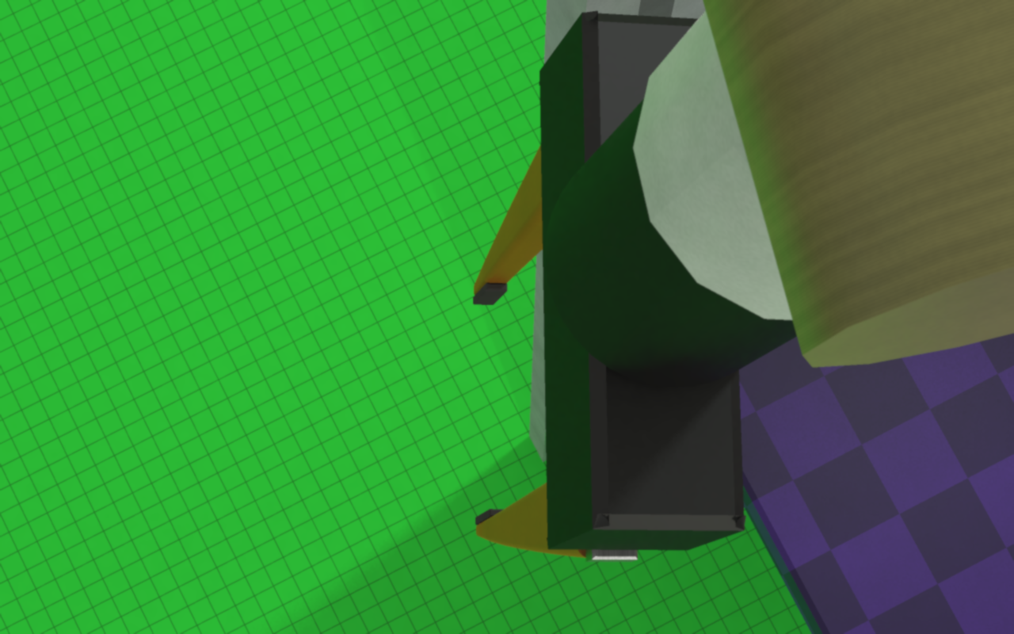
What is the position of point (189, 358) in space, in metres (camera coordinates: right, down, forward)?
(-0.218, 0.029, 1.567)

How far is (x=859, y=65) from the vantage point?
0.249 meters

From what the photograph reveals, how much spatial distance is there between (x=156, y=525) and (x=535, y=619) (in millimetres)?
265

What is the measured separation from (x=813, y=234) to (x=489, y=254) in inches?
11.79

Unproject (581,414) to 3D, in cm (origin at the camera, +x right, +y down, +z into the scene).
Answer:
(1.4, 1.8, 41.2)

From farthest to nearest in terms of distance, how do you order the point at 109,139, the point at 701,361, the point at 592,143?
1. the point at 109,139
2. the point at 592,143
3. the point at 701,361

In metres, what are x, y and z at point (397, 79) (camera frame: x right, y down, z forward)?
(-0.077, -0.166, 1.601)

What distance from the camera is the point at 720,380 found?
41.0cm

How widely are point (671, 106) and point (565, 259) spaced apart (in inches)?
3.01

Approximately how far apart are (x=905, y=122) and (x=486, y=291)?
1.051ft

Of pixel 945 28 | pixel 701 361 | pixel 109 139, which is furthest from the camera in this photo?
pixel 109 139

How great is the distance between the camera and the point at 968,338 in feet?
0.962

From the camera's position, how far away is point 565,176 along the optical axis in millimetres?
431

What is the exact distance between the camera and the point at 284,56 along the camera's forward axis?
1604mm

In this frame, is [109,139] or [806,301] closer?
[806,301]

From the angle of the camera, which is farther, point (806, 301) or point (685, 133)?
point (685, 133)

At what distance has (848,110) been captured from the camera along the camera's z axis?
25.1 centimetres

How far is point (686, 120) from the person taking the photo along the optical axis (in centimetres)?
31.2

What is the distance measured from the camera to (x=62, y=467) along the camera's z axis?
5.100ft

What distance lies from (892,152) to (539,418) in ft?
3.768

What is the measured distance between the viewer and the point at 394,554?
154.3 centimetres

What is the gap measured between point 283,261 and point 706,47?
1286 mm

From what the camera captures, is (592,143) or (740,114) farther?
(592,143)
